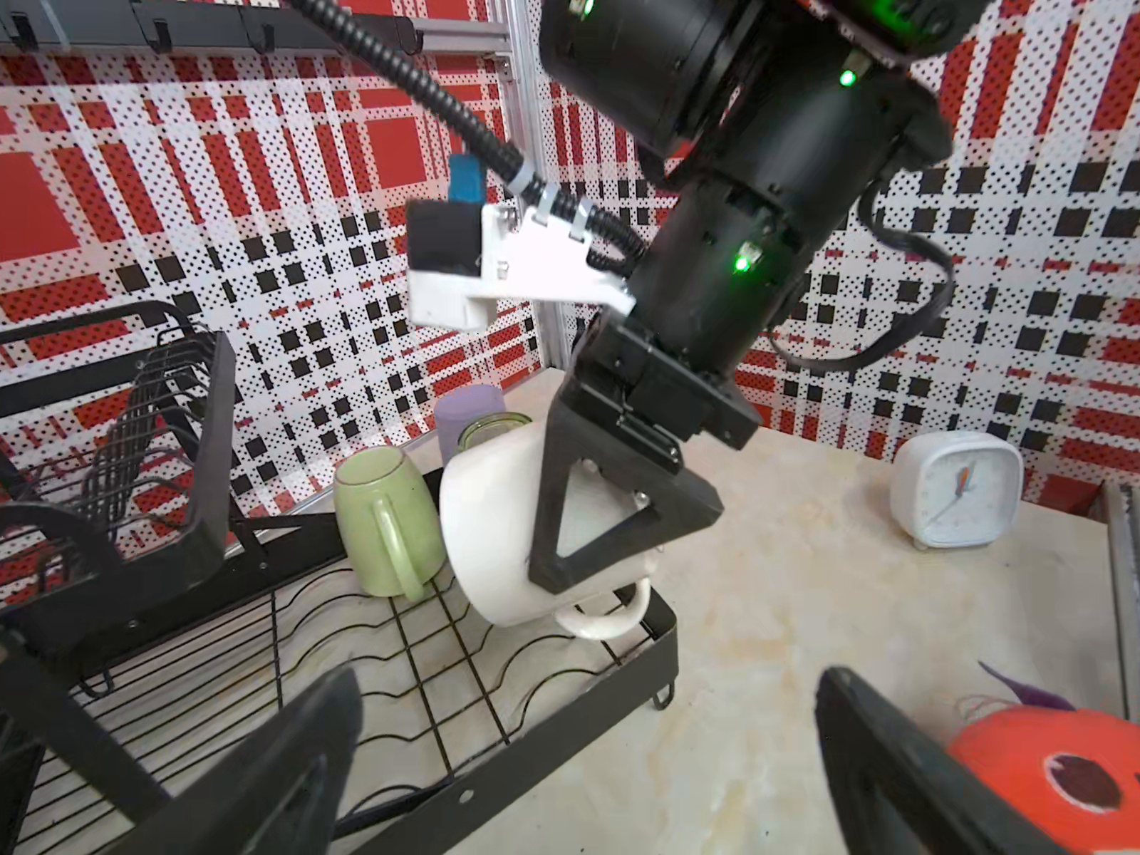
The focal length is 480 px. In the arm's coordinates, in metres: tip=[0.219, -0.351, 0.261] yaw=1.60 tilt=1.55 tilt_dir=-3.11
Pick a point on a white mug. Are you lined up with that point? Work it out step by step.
White mug: pixel (491, 534)
Going straight down, the gripper lands: below the image
Error right in the image: about -0.043 m
Error up in the image: about 0.097 m
Image right, in the arm's axes = (cos(yaw), sin(yaw)) = (cos(1.60), sin(1.60)) = (-0.029, 1.000)
Image up, in the arm's axes = (-sin(yaw), cos(yaw)) = (-1.000, -0.029)
Move = error right * image right + error up * image up = -0.043 * (-0.029, 1.000) + 0.097 * (-1.000, -0.029) = (-0.096, -0.046) m
Goal = tip + move = (0.219, -0.351) + (-0.096, -0.046) = (0.123, -0.397) m
Length of the move = sqrt((-0.096)^2 + (-0.046)^2) = 0.106 m
Lined up (within 0.02 m)? 0.106 >= 0.02, so no
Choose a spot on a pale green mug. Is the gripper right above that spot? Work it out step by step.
Pale green mug: pixel (385, 534)
Going straight down, the gripper lands: below the image
Error right in the image: about -0.170 m
Error up in the image: about 0.232 m
Image right, in the arm's axes = (cos(yaw), sin(yaw)) = (cos(1.60), sin(1.60)) = (-0.029, 1.000)
Image up, in the arm's axes = (-sin(yaw), cos(yaw)) = (-1.000, -0.029)
Move = error right * image right + error up * image up = -0.170 * (-0.029, 1.000) + 0.232 * (-1.000, -0.029) = (-0.227, -0.177) m
Goal = tip + move = (0.219, -0.351) + (-0.227, -0.177) = (-0.008, -0.528) m
Length of the move = sqrt((-0.227)^2 + (-0.177)^2) = 0.288 m
Lined up (within 0.02 m)? 0.288 >= 0.02, so no
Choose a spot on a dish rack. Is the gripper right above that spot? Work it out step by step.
Dish rack: pixel (208, 473)
Going straight down, the gripper lands: below the image
Error right in the image: about -0.150 m
Error up in the image: about 0.099 m
Image right, in the arm's axes = (cos(yaw), sin(yaw)) = (cos(1.60), sin(1.60)) = (-0.029, 1.000)
Image up, in the arm's axes = (-sin(yaw), cos(yaw)) = (-1.000, -0.029)
Move = error right * image right + error up * image up = -0.150 * (-0.029, 1.000) + 0.099 * (-1.000, -0.029) = (-0.095, -0.153) m
Goal = tip + move = (0.219, -0.351) + (-0.095, -0.153) = (0.124, -0.504) m
Length of the move = sqrt((-0.095)^2 + (-0.153)^2) = 0.180 m
Lined up (within 0.02 m)? 0.180 >= 0.02, so no
